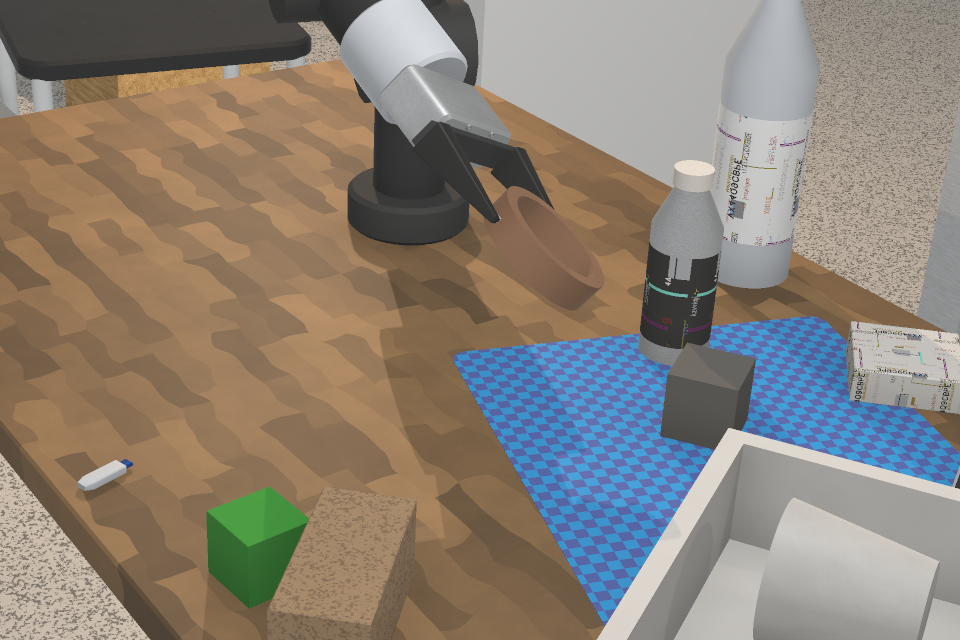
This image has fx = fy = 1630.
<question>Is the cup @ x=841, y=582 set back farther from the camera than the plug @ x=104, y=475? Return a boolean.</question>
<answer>False</answer>
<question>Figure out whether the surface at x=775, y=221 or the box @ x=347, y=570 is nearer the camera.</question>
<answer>The box @ x=347, y=570 is nearer the lens.</answer>
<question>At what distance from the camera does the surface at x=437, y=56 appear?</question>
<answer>Estimated at 117.2 cm.</answer>
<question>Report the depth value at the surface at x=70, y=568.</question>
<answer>Roughly 203.1 cm from the viewpoint.</answer>
